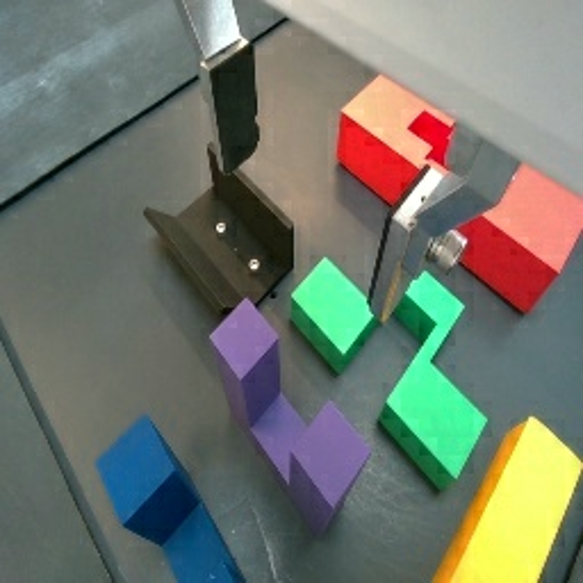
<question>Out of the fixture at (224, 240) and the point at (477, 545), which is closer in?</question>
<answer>The point at (477, 545)</answer>
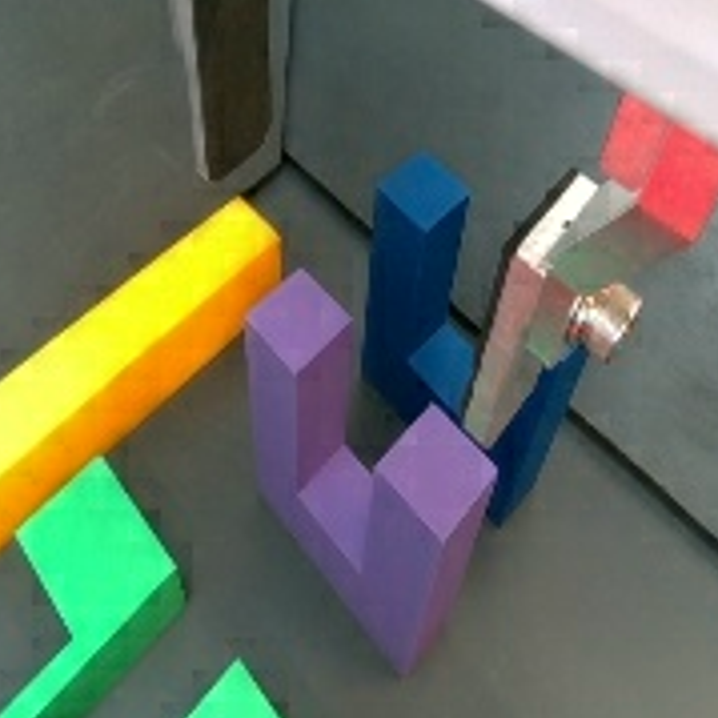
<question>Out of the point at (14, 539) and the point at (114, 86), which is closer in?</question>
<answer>The point at (14, 539)</answer>
